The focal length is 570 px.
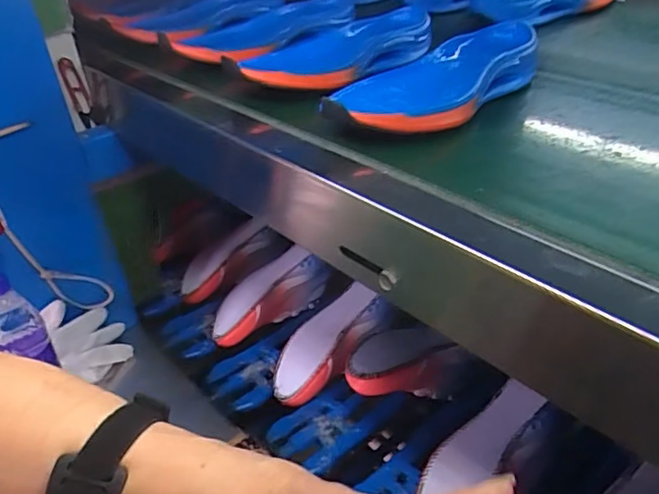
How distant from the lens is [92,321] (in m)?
0.809

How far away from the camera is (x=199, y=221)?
107.0cm

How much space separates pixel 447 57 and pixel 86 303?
576 mm

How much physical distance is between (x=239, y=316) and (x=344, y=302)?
0.165m

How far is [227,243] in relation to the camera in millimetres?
990

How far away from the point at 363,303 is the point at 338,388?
0.123 metres

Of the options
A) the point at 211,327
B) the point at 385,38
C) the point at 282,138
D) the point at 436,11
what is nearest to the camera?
the point at 282,138

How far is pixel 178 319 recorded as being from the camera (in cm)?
90.7

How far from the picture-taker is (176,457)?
11.16 inches

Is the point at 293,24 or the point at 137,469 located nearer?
the point at 137,469

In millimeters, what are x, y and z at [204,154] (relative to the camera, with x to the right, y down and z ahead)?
(-125, -93, 567)

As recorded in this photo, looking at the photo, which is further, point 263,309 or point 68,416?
point 263,309

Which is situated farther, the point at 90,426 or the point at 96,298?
the point at 96,298

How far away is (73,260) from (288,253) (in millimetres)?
319

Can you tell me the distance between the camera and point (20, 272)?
0.721m

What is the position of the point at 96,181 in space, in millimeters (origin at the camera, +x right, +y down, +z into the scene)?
(-317, -89, 768)

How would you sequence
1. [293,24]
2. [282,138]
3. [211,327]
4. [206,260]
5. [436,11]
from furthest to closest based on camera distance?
[206,260] > [211,327] > [436,11] > [293,24] > [282,138]

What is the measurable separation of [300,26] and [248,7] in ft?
0.406

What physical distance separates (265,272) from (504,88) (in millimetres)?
495

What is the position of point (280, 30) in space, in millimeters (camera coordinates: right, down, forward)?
(-63, -281, 735)

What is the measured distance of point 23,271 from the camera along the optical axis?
722mm

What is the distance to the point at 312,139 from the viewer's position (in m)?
0.482

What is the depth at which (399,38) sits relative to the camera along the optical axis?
24.89 inches
